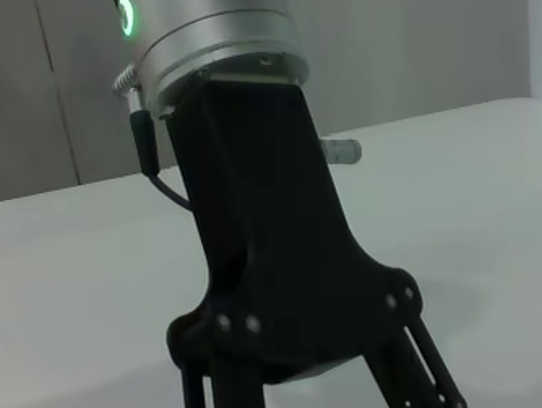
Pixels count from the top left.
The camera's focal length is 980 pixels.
How far into the scene is the spot at <90, 31>, counting from the camera?
=> 5.9ft
How far into the scene is the spot at <38, 43>, counting from the camera?
=> 5.9ft
How far into the scene is the spot at <383, 12>, counting from the camera?
=> 4.7ft
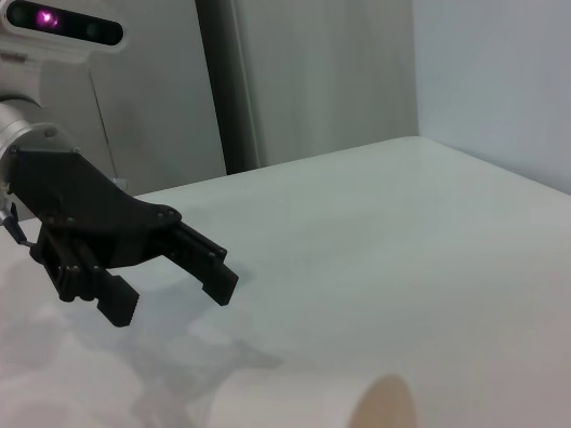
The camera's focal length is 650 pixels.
How far into the scene is the tipped cup at <306, 417>, counting from the camera?
=> 1.2ft
How far into the scene is the spot at <496, 391>, counting from the camera?
=> 1.2ft
How far into the scene is the spot at <269, 323>, counting from the camera?
=> 1.6ft
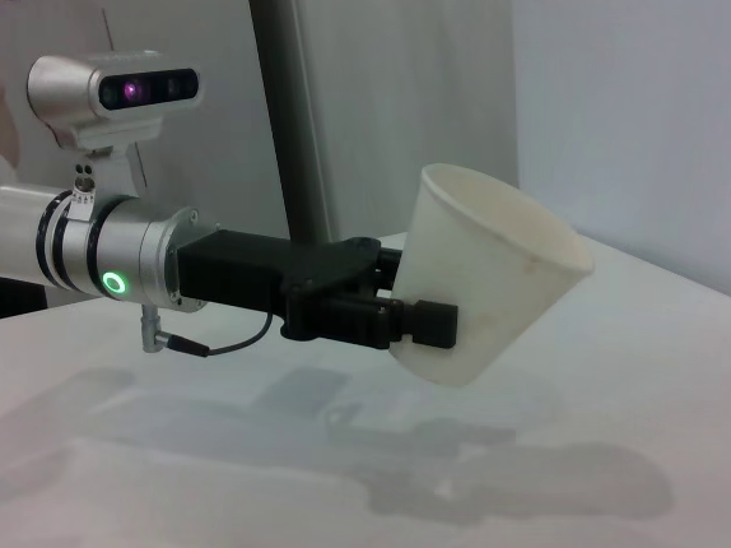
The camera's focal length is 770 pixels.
How far into the scene is the spot at <23, 520>, counting from the camera?
=> 1.4ft
How far into the scene is the spot at <45, 419>, counting from the camera?
=> 1.7ft
How far into the scene is the spot at <378, 38>, counting from the camera?
=> 4.8ft
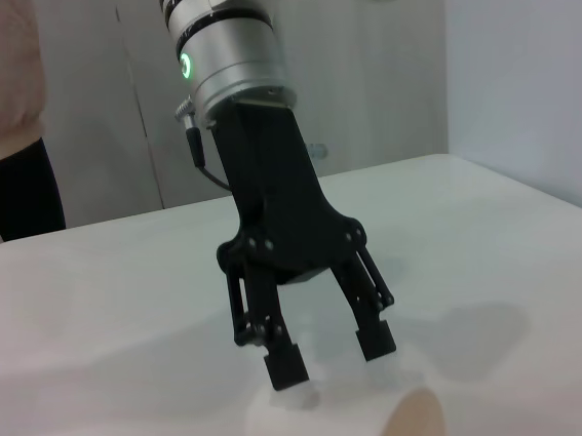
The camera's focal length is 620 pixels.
How far into the scene is the cup at <334, 431>, counting from the camera?
=> 1.2ft
How far into the scene is the spot at <223, 390>, counting from the camera?
=> 1.4ft
How far into the scene is the spot at <156, 225>, counting from the camera?
=> 2.3ft
